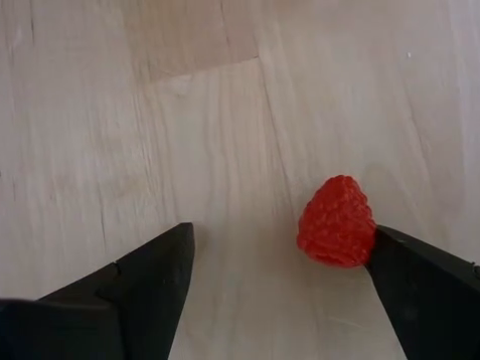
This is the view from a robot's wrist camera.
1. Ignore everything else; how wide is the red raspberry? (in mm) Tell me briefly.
Around 21 mm across.
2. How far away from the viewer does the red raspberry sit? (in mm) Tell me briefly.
Around 91 mm.
